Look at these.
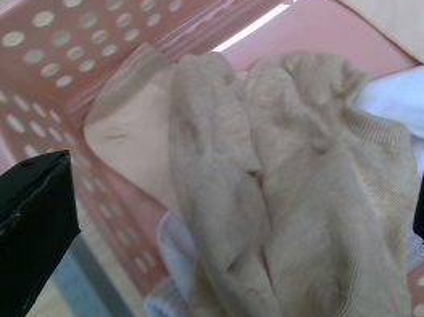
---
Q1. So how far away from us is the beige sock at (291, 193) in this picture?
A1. about 17.7 cm

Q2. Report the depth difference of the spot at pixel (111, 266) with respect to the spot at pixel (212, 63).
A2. about -6.7 cm

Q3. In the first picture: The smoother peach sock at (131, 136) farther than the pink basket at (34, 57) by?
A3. about 4.1 cm

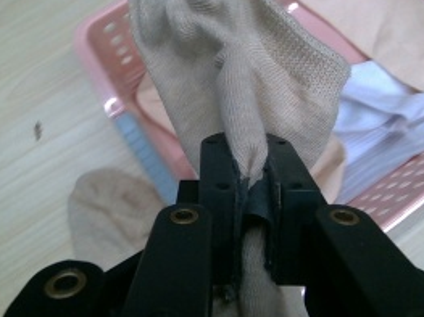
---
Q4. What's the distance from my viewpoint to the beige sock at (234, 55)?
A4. about 10.3 cm

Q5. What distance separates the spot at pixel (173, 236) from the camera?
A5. about 6.7 cm

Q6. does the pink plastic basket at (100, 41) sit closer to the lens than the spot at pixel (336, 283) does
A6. no

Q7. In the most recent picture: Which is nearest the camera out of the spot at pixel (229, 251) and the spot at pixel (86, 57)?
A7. the spot at pixel (229, 251)

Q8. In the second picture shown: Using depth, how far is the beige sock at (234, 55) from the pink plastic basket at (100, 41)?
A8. about 16.3 cm

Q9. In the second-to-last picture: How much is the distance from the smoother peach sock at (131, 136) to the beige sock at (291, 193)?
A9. about 9.4 cm

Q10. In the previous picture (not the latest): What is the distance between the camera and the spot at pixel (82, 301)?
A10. about 11.7 cm

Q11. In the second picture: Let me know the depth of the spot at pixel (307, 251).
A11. about 8.1 cm

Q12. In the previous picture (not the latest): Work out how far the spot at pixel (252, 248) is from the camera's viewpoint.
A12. about 16.8 cm

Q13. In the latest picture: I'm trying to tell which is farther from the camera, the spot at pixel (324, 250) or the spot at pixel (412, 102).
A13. the spot at pixel (412, 102)

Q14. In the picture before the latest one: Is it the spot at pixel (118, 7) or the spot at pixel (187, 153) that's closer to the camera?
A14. the spot at pixel (118, 7)

